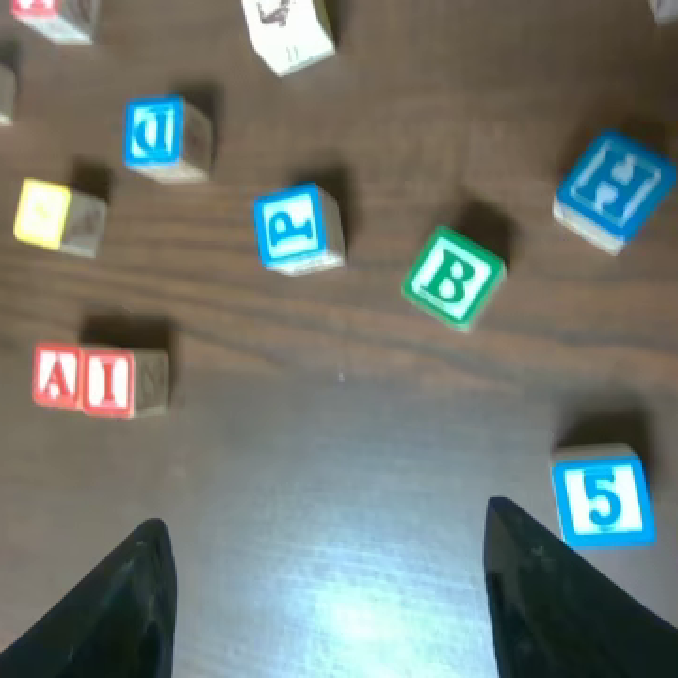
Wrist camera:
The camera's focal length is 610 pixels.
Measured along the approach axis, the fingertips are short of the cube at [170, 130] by 0.221 m.
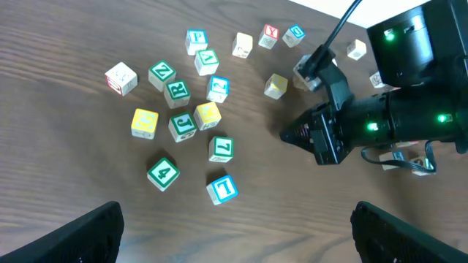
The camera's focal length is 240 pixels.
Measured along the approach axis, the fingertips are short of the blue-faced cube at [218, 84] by 0.307 m.
